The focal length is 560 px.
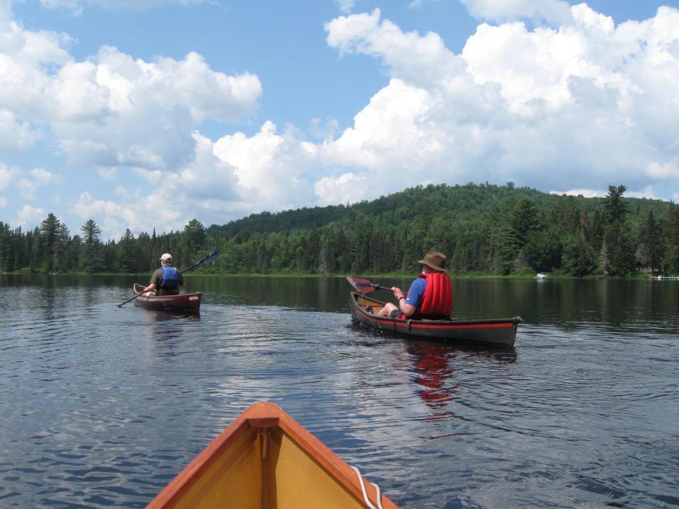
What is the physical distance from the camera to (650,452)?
7.31 m

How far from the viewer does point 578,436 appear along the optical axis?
7.91 metres

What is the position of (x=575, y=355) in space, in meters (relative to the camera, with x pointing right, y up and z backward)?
(6.16, -2.65, -14.59)

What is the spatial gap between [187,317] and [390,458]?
18.5 meters

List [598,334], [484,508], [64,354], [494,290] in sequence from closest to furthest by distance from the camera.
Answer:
1. [484,508]
2. [64,354]
3. [598,334]
4. [494,290]

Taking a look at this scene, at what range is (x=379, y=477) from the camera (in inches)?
255

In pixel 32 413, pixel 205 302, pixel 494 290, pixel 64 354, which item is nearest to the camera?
pixel 32 413

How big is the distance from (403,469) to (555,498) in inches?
67.1

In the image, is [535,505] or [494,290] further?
[494,290]

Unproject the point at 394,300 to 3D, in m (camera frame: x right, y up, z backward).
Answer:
(3.73, -3.15, -37.97)

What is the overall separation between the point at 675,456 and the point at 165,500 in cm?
654

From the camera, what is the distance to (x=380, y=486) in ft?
20.4

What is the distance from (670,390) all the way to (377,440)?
6593 millimetres

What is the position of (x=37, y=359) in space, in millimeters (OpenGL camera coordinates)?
(-7409, -2574, -13688)

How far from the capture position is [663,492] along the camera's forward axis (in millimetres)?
6113

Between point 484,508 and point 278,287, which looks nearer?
point 484,508

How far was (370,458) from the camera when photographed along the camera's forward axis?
7008 millimetres

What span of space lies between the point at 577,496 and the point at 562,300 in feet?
115

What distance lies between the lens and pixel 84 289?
5088 cm

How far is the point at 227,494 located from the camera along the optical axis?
13.7 feet

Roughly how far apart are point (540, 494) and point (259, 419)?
3.62 meters

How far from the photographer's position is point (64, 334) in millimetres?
18188

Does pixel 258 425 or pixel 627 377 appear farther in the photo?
pixel 627 377
